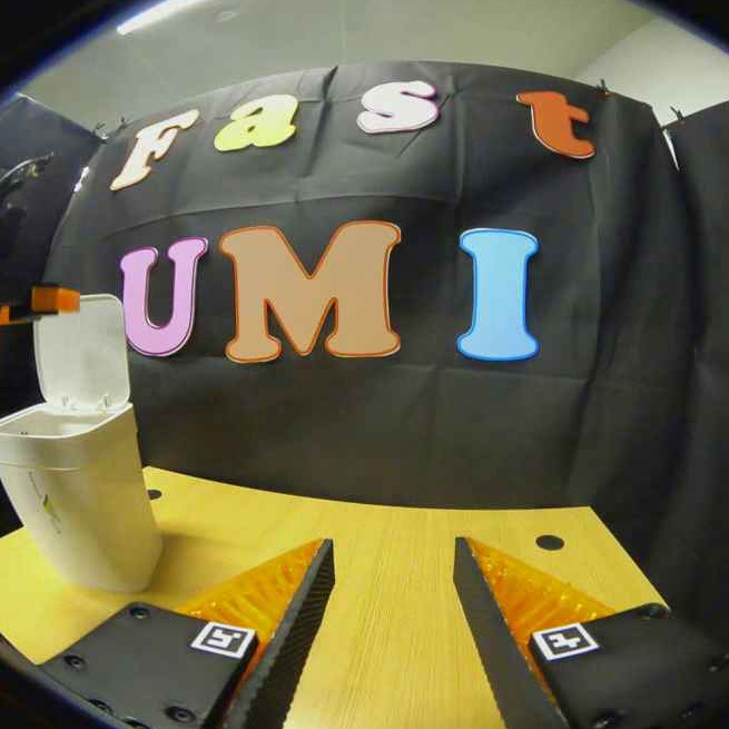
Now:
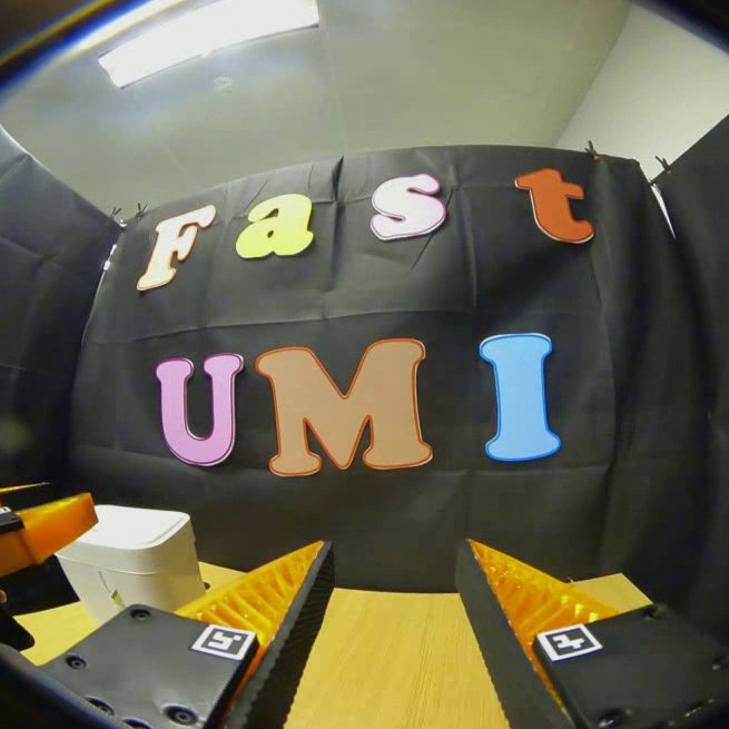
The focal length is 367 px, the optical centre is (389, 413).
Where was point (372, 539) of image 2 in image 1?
[328, 435]
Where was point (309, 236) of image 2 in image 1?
[291, 129]
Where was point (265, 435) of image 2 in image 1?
[224, 319]
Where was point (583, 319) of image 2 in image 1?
[574, 229]
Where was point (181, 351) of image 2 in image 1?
[147, 240]
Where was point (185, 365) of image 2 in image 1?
[149, 254]
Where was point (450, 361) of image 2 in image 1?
[426, 249]
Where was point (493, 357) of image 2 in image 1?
[473, 249]
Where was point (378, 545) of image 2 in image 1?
[335, 443]
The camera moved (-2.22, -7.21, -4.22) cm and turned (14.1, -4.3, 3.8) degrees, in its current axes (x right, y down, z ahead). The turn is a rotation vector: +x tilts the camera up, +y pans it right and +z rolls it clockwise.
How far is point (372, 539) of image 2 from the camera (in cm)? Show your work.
Same point in image 1: (328, 435)
Lens distortion: too large to triangulate
Depth by eye ~ 73.7 cm
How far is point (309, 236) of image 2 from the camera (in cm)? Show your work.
Same point in image 1: (291, 129)
Lens distortion: too large to triangulate
Depth by eye ~ 83.7 cm
